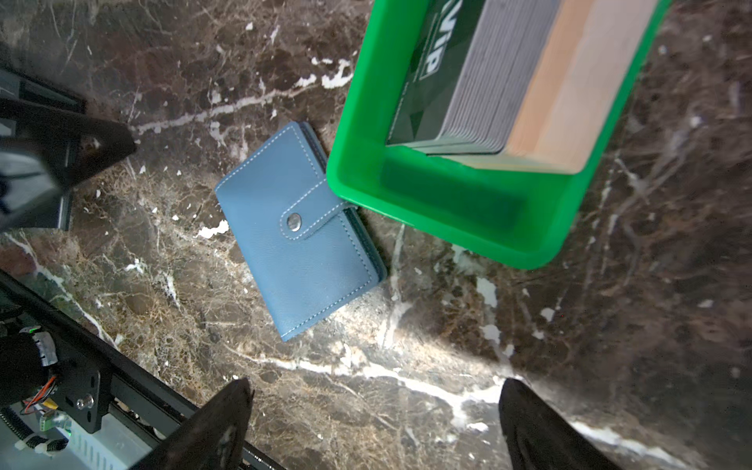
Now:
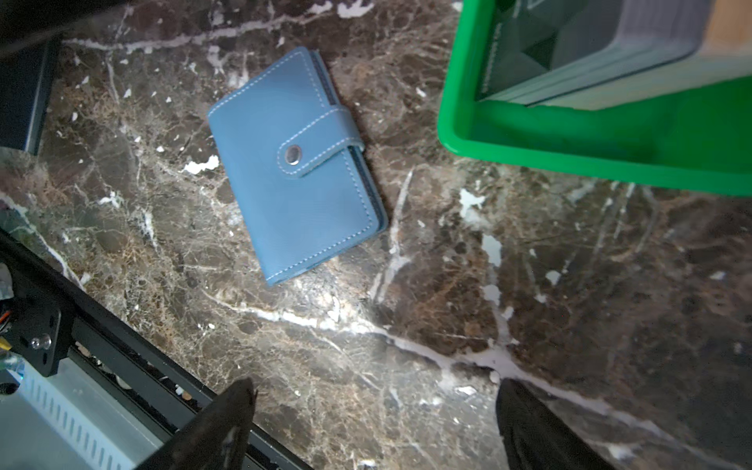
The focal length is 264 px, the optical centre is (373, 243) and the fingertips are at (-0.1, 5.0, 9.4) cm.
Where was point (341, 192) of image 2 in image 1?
[340, 251]
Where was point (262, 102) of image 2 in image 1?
[263, 175]
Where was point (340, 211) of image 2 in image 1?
[341, 268]
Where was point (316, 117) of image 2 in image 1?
[311, 186]
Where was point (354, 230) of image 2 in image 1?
[356, 285]
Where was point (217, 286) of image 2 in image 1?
[238, 340]
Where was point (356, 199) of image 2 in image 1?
[355, 256]
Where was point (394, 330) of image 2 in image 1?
[404, 372]
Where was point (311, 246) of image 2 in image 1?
[318, 301]
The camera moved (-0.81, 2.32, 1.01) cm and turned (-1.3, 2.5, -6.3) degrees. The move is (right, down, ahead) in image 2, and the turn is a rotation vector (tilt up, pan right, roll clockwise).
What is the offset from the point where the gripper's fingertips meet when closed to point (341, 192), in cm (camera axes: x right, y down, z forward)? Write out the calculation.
Match in image 1: (340, 251)
Lens distortion: small, but non-square pixels can throw off triangulation
Depth by eye ≈ 13.8 cm
Right of the camera ≈ -1.7 cm
Down from the camera ≈ -2.5 cm
From the fingertips = (right, down, depth) − fingertips = (-1.7, -2.5, 13.8) − (-0.1, 5.0, 9.4) = (-1.6, -7.5, 4.4) cm
Between the fingers? no
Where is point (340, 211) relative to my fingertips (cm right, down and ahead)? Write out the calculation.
Match in image 1: (341, 268)
Lens distortion: small, but non-square pixels can throw off triangulation
Depth by eye ≈ 13.8 cm
Right of the camera = (x − centre x) × depth / focal length = (340 − 373) × 13.8 / 264 = -1.7 cm
Down from the camera = (y − centre y) × depth / focal length = (211 − 243) × 13.8 / 264 = -1.7 cm
From the fingertips = (right, down, depth) − fingertips = (-1.7, -1.7, 13.8) − (-0.1, 5.0, 9.4) = (-1.6, -6.7, 4.4) cm
Between the fingers? no
